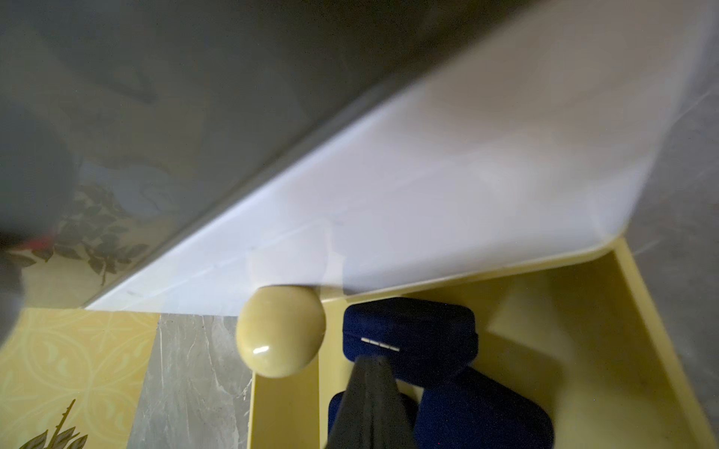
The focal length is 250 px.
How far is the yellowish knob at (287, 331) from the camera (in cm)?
8.0
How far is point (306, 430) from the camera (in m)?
0.19
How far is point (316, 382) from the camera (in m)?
0.20
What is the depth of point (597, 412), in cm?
10.6
